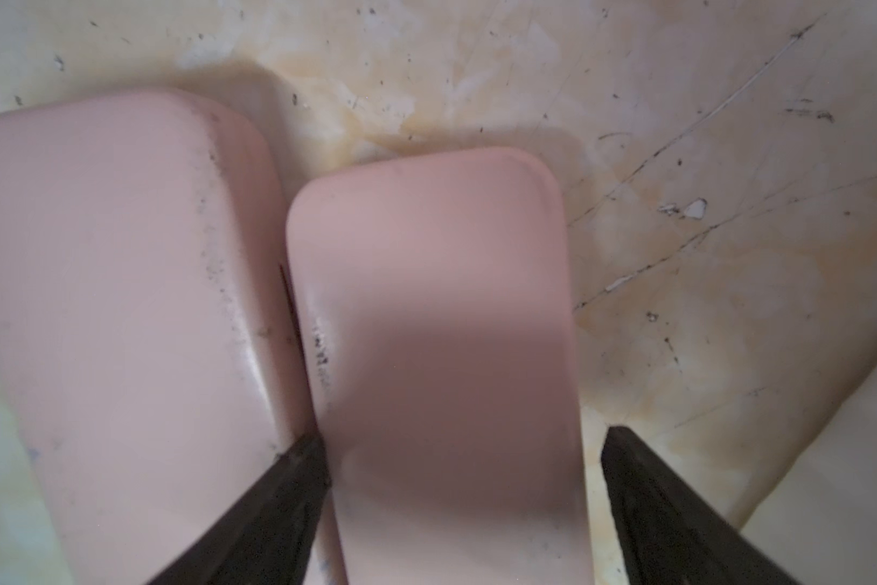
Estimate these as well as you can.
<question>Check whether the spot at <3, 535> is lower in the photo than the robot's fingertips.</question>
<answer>yes</answer>
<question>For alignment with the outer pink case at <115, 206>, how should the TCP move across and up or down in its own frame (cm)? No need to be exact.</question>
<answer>8 cm left, then 6 cm up</answer>
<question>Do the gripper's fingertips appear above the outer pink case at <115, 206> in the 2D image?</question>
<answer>no</answer>
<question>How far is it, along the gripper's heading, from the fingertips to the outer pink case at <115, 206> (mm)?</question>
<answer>18 mm</answer>
